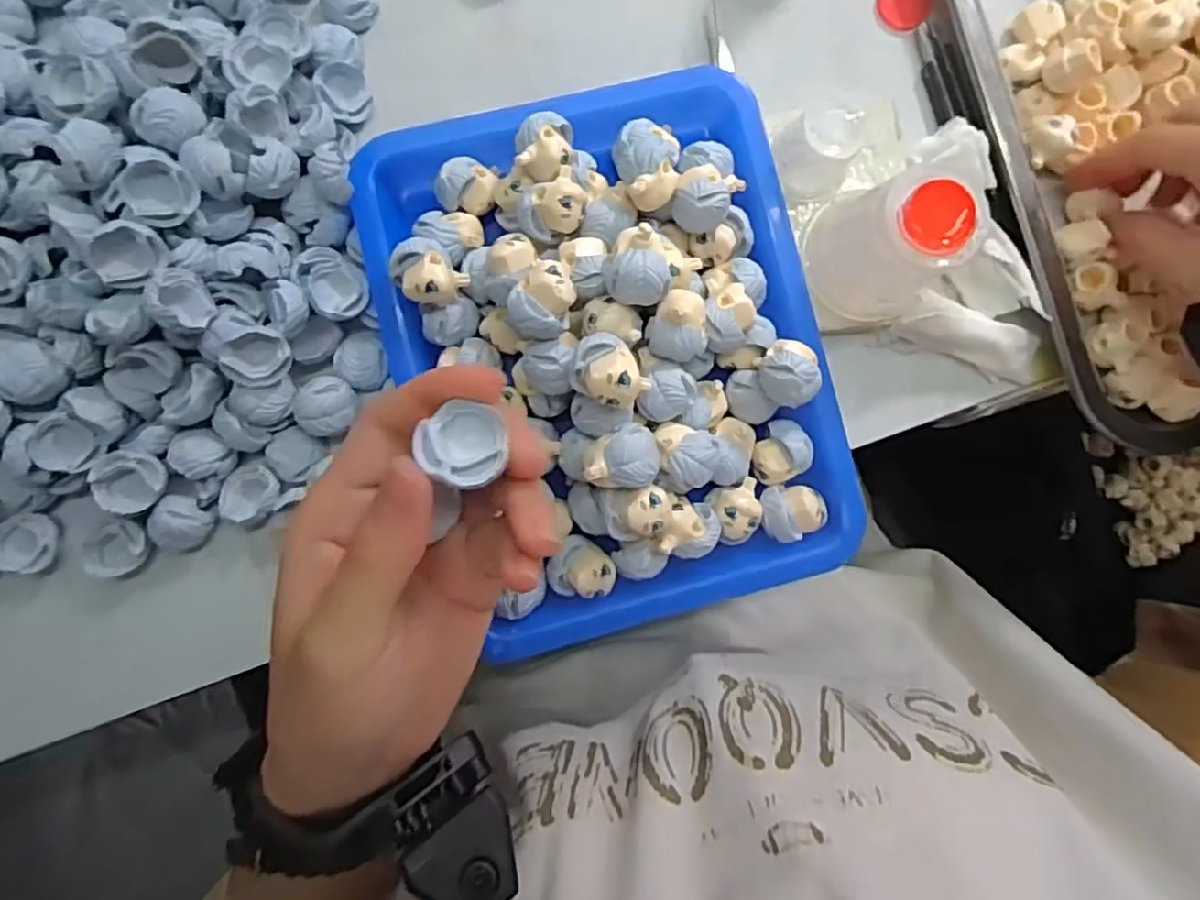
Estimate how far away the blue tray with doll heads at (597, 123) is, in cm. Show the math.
Edge pixels: (537, 103), (675, 617)
Real size: about 21.4 cm
Size in pixels = sqrt((675 - 537)^2 + (617 - 103)^2) = 532 px
Focal length: about 660 px
Depth = focal length * real size / size in pixels = 660 * 21.4 / 532 = 26.5 cm
